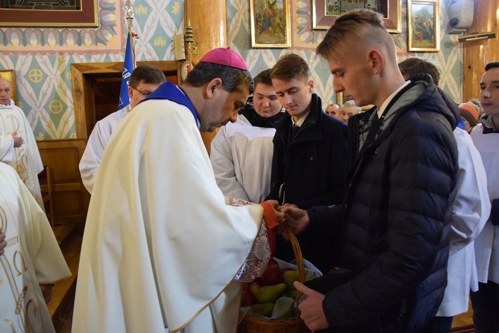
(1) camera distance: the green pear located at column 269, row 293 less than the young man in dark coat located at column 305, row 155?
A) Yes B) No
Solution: A)
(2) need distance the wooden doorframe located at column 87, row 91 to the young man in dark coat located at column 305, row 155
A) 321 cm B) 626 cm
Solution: A)
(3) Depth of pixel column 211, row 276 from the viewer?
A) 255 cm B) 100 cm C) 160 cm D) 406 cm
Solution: C)
